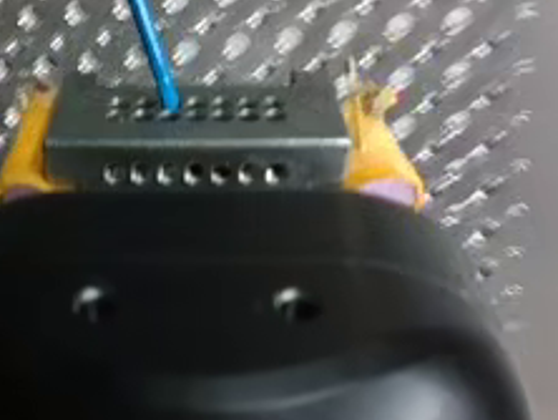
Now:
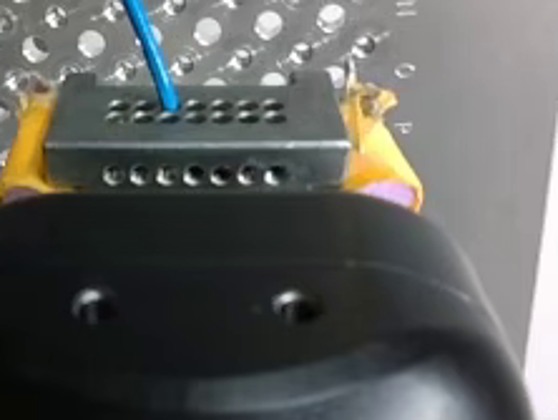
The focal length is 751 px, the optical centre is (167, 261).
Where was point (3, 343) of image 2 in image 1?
on the gripper
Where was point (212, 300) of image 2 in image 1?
on the gripper
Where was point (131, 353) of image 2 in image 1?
on the gripper
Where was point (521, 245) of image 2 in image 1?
out of view
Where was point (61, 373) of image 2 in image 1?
on the gripper
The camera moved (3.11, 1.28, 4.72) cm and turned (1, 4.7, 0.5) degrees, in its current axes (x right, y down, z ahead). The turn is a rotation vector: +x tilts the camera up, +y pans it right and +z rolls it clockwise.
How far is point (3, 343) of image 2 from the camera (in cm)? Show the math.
In image 1: it moves with the camera, so can't triangulate
Estimated depth ≈ 8.8 cm
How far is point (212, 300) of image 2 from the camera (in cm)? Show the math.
In image 1: it moves with the camera, so can't triangulate
Estimated depth ≈ 9.1 cm
